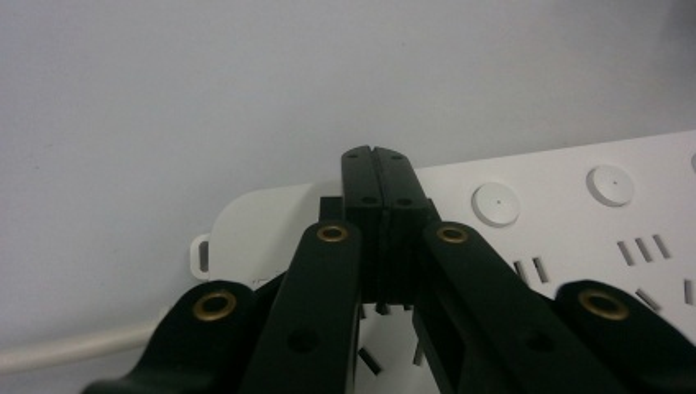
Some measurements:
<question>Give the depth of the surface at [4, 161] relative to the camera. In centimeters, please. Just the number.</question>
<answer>14.4</answer>
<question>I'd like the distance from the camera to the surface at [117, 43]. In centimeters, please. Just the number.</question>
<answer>17.4</answer>
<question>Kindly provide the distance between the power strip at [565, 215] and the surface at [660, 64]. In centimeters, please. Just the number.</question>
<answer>14.5</answer>
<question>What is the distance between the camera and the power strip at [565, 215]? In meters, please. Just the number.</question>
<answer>0.114</answer>
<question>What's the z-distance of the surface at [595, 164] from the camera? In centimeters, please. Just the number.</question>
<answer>12.3</answer>
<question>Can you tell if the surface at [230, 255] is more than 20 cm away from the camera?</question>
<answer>No.</answer>
